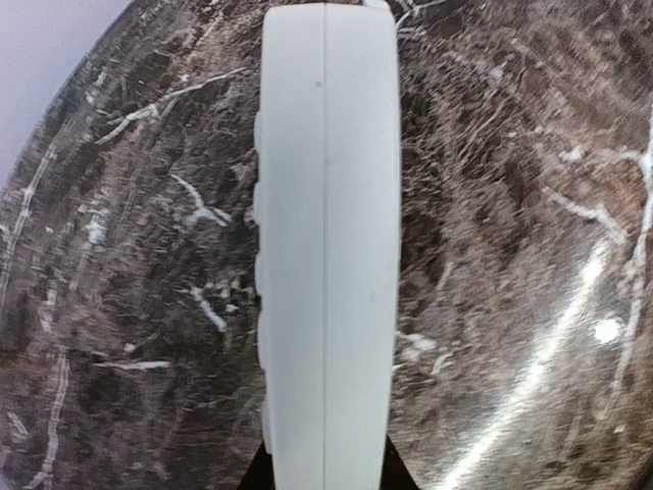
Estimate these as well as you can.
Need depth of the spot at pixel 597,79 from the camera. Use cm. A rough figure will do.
Around 19 cm.

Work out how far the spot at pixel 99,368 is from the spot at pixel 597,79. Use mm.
Around 469 mm.

